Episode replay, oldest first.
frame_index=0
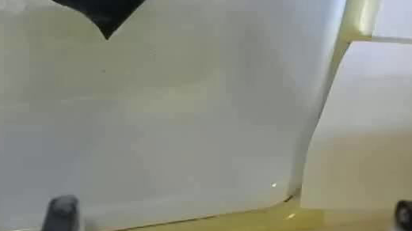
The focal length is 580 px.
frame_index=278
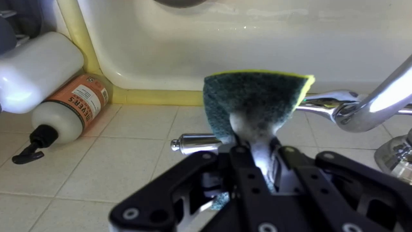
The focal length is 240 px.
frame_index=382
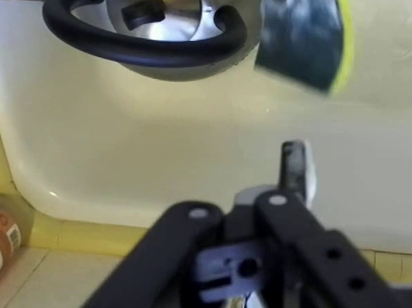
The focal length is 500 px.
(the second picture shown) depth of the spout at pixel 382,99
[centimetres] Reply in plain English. Somewhere near 19.3 cm.
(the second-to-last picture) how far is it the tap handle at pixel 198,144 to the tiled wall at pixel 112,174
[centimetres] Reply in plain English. Roughly 15.8 cm in a straight line.
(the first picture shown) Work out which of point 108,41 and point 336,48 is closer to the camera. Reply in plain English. That would be point 336,48.
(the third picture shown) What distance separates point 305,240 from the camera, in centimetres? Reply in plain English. Looks like 10.1 cm.
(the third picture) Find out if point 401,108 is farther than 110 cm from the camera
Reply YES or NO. NO
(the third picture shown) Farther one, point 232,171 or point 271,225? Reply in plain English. Probably point 232,171.
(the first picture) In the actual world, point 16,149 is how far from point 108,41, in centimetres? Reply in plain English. About 16.1 cm, straight-line.
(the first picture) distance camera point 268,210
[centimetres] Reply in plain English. I'd estimate 64.1 cm.
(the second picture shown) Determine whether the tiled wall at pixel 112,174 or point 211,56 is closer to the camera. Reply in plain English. Should be the tiled wall at pixel 112,174.
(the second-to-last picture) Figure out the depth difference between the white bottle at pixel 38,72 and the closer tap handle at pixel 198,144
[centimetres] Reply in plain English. 9.6 cm farther.
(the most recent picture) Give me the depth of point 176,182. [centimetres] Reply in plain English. 53.4 cm from the camera.
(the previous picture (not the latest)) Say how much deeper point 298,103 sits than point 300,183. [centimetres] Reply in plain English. My estimate is 4.5 cm.
